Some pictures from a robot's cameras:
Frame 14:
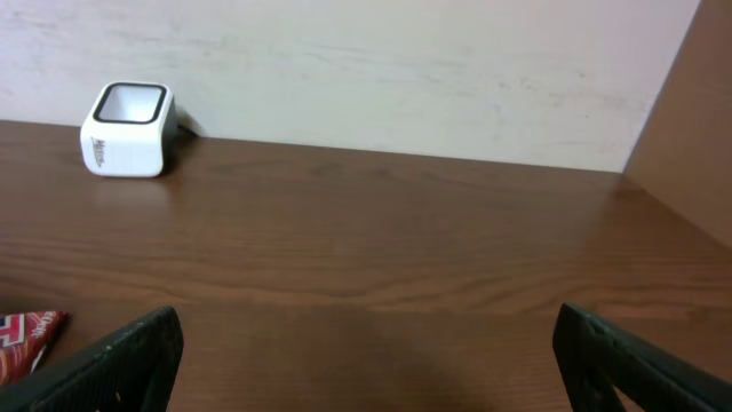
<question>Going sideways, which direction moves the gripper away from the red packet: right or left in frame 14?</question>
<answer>right</answer>
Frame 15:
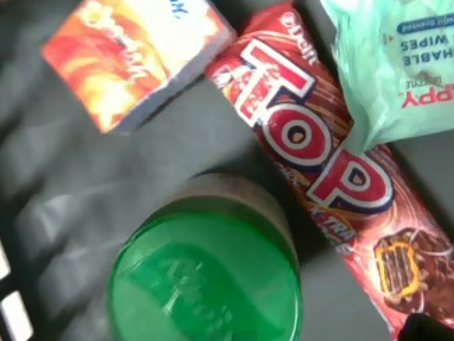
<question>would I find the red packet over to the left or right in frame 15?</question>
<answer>right</answer>
